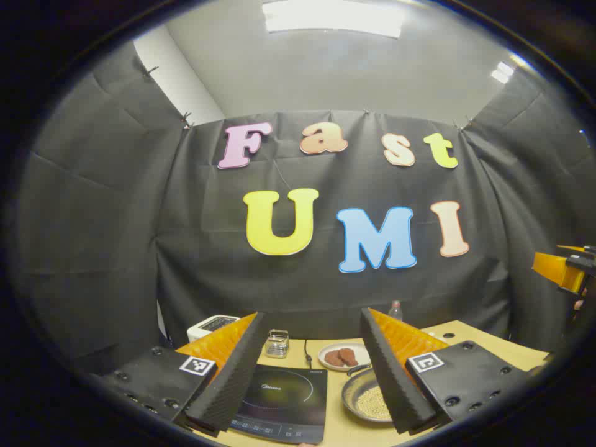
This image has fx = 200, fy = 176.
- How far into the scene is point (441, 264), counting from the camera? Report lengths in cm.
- 79.2 cm
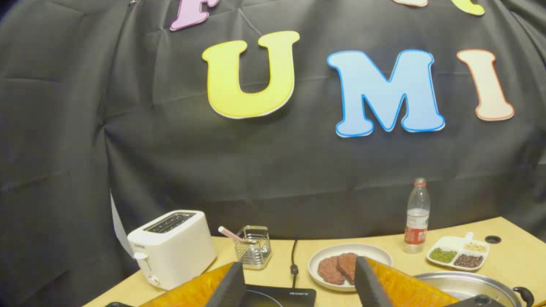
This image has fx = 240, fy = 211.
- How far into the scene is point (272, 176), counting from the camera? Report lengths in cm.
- 76.0 cm
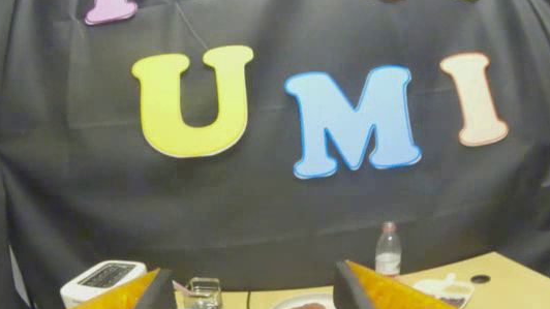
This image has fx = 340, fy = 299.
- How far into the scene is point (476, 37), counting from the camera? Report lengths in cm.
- 96.2 cm
